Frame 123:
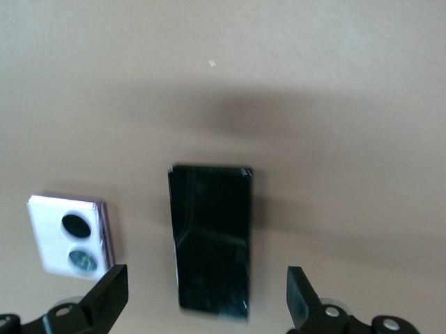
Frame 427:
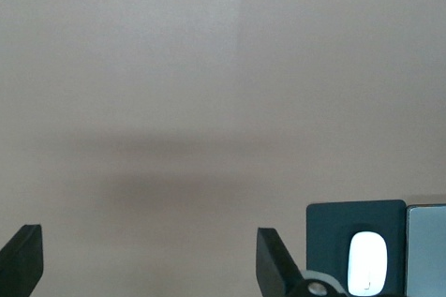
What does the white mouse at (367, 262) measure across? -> 62 mm
